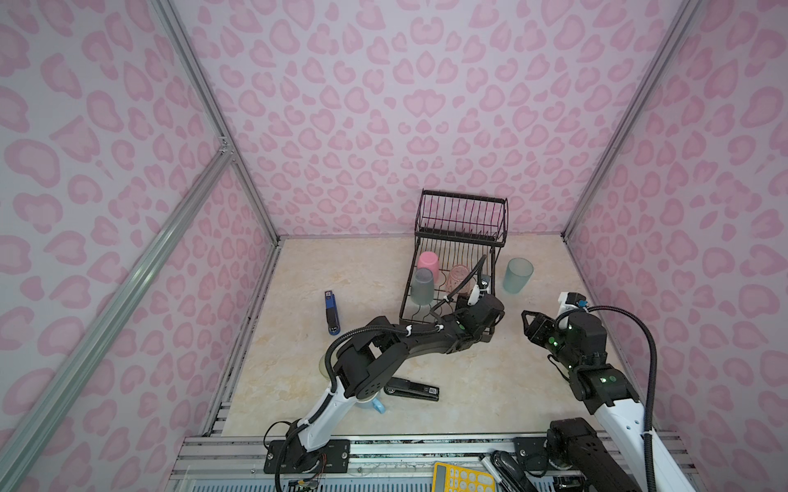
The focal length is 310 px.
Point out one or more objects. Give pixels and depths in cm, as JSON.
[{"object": "opaque pink plastic cup", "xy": [429, 260], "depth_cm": 99.0}, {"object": "yellow calculator", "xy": [443, 473], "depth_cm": 71.1}, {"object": "black stapler", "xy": [393, 385], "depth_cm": 80.6}, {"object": "black tool front rail", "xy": [511, 473], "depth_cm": 67.8}]
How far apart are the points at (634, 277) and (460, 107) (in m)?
0.730
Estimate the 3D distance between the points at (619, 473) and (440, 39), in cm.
101.7
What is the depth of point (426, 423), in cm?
80.1
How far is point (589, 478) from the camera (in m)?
0.588
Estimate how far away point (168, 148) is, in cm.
73.4
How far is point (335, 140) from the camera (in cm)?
96.6
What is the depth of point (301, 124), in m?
0.922
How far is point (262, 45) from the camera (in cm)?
77.4
